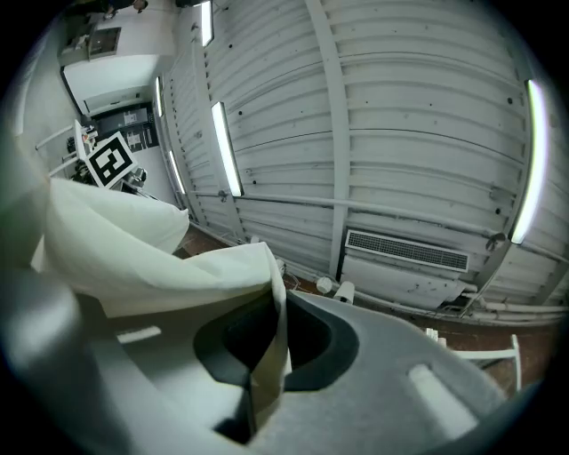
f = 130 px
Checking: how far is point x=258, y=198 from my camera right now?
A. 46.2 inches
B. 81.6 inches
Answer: B
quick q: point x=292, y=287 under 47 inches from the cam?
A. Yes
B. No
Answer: B
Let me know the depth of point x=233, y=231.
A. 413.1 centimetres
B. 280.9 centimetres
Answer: B
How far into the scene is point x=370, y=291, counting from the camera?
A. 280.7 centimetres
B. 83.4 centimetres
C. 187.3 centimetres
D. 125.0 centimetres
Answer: D
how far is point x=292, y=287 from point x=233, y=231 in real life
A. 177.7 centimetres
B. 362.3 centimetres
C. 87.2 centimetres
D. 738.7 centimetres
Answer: A
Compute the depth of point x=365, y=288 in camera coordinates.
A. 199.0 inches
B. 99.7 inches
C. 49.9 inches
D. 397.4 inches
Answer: C
